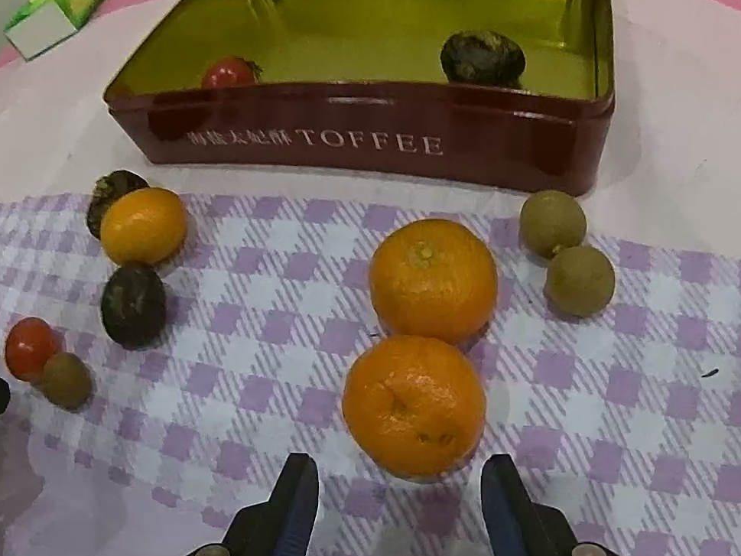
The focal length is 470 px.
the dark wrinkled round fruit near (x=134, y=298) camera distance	6.6 inches
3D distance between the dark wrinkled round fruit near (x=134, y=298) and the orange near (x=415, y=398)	4.8 inches
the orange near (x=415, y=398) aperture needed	1.6 inches
